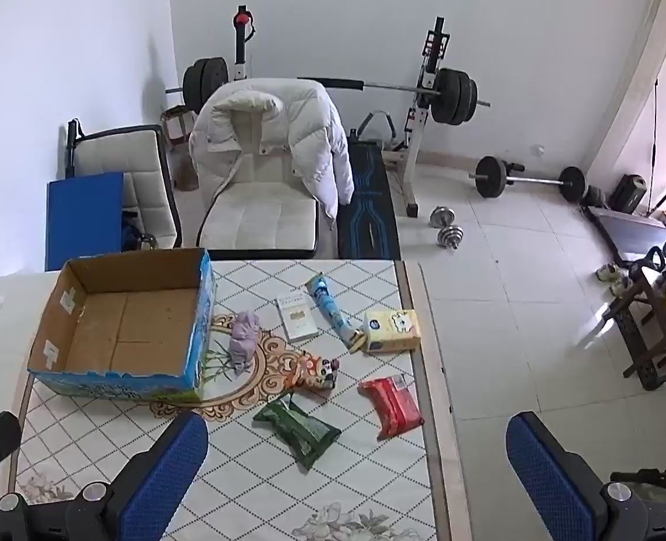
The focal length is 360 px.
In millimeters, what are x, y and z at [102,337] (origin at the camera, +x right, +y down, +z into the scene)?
(-477, 121, 616)

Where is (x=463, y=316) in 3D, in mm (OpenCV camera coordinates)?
(611, 209, 1588)

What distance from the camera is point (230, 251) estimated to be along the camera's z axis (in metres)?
1.221

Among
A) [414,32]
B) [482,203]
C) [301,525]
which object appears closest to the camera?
[301,525]

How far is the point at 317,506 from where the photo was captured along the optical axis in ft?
1.508

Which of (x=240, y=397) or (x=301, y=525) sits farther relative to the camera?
(x=240, y=397)

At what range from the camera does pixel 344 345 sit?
64.9 centimetres

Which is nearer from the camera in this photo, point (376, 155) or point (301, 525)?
point (301, 525)

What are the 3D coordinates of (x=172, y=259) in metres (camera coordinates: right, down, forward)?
(-0.310, -0.027, 0.645)

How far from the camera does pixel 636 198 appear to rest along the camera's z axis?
7.188ft

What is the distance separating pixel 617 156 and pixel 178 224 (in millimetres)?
3045

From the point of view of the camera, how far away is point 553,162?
7.724ft

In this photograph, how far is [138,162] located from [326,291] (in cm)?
84.9

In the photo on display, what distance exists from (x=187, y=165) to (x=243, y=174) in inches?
37.12

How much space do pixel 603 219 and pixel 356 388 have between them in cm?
266.5

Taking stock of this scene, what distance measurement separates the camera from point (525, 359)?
1.446 m

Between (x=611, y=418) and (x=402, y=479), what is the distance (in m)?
1.483

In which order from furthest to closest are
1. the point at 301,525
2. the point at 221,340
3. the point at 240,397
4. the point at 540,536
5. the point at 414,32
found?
the point at 414,32, the point at 540,536, the point at 221,340, the point at 240,397, the point at 301,525

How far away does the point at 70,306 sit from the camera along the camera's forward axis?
616mm

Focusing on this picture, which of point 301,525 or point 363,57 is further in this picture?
point 363,57

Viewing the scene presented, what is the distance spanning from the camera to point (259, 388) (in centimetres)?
58.6

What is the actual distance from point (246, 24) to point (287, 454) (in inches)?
73.10

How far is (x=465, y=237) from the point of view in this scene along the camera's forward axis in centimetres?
196.2
